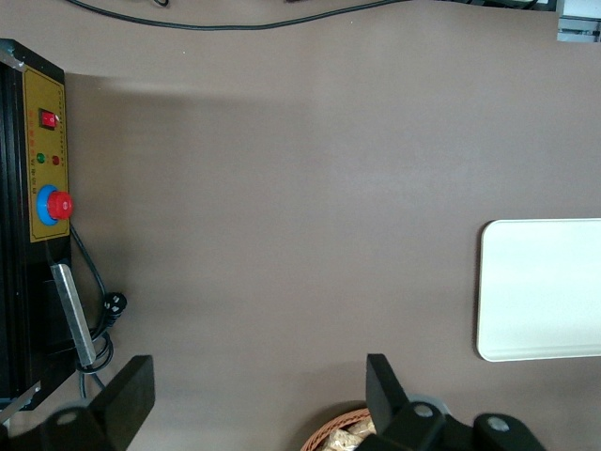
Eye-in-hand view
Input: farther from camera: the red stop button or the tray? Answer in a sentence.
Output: Of the red stop button and the tray, the one farther from the camera is the tray.
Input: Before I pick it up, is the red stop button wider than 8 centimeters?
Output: nope
